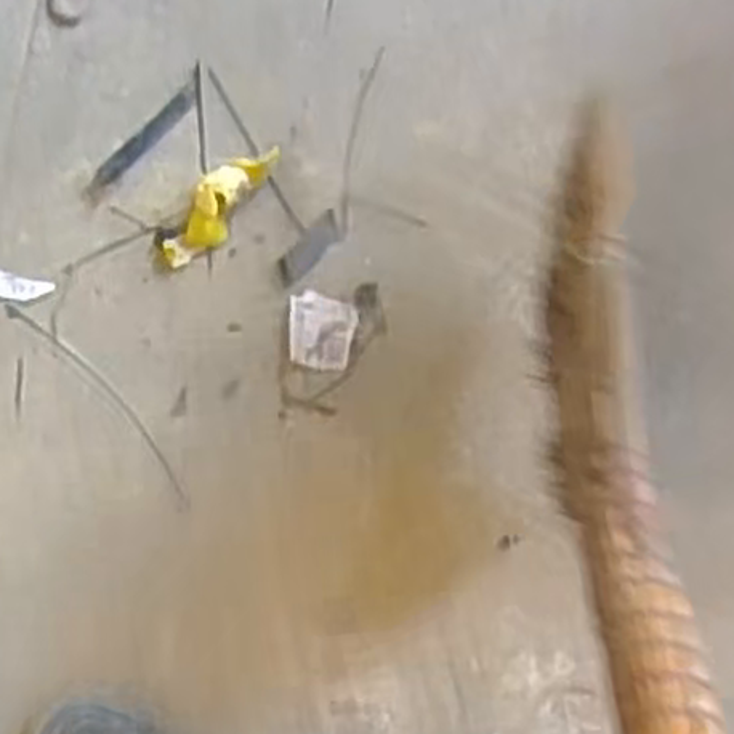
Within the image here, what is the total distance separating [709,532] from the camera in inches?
45.84

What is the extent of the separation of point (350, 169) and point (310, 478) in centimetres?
27.5

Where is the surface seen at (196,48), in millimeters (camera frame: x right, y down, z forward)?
(-146, -270, 1041)

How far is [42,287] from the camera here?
1.025m

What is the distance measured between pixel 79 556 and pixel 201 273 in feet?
0.890

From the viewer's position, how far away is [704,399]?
1161 mm

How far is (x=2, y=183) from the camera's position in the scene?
3.327ft

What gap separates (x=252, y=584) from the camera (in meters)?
1.092

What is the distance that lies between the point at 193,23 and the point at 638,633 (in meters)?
0.648

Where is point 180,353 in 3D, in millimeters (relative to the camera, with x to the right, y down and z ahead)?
(-162, -12, 1055)

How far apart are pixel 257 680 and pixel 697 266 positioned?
0.551m

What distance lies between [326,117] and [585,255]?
1.049ft

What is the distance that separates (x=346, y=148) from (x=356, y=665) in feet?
1.521

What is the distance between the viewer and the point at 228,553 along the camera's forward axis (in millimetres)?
1085

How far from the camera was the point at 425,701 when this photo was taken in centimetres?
112.1

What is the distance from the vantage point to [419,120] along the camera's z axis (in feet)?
3.566

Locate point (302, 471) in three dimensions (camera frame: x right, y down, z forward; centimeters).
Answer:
(-5.8, 9.4, 108.8)

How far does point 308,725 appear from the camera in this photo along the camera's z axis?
110.0 cm
